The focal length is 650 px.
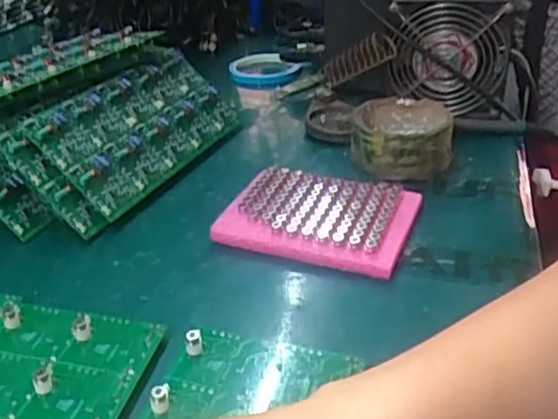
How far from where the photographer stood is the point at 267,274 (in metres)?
0.47

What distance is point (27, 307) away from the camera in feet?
1.39

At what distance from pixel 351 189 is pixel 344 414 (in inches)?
11.68

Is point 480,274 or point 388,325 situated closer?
point 388,325

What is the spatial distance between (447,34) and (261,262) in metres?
0.31

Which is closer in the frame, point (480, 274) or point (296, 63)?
point (480, 274)

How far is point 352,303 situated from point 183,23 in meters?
0.48

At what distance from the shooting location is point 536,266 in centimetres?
46.9

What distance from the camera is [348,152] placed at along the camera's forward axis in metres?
0.62

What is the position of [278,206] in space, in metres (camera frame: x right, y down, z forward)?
(-0.001, -0.002, 0.513)

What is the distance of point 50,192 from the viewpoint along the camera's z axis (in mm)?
497

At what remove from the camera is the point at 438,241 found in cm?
49.2

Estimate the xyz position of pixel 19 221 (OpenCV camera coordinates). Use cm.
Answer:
(-20.6, 1.0, 50.3)

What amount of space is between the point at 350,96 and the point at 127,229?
0.30 m

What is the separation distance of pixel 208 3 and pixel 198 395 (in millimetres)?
573

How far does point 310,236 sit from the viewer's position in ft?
1.57

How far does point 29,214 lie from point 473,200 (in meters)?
0.37

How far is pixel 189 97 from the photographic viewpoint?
63.3cm

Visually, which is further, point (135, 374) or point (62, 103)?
point (62, 103)

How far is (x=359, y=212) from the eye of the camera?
50.2cm

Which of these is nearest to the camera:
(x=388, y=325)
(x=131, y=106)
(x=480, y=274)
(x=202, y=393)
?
(x=202, y=393)

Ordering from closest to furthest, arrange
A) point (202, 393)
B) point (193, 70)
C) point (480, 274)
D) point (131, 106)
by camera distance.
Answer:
point (202, 393), point (480, 274), point (131, 106), point (193, 70)

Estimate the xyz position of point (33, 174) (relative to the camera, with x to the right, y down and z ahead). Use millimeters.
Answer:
(-192, -27, 496)
